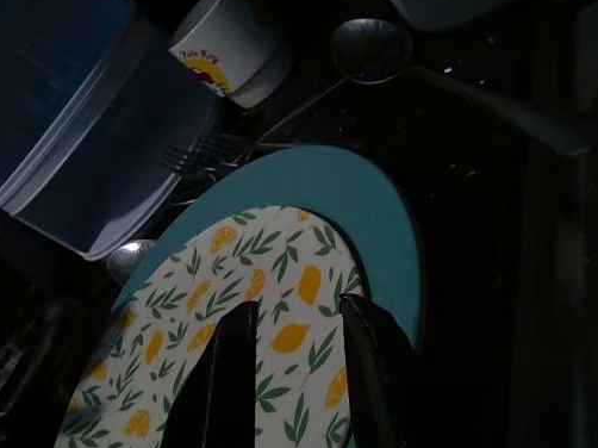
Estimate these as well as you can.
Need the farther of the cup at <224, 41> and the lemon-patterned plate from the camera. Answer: The cup
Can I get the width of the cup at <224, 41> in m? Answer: 0.070 m
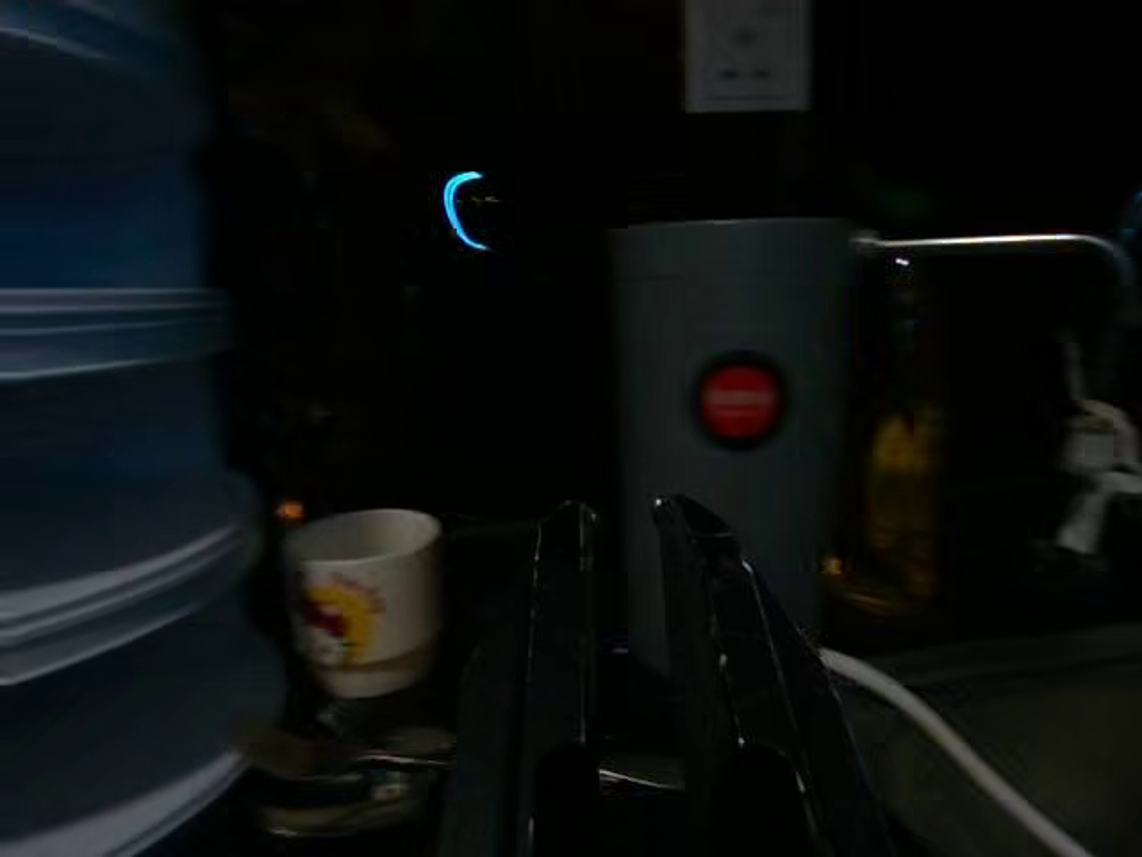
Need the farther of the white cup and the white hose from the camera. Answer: The white hose
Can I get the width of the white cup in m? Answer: 0.074 m
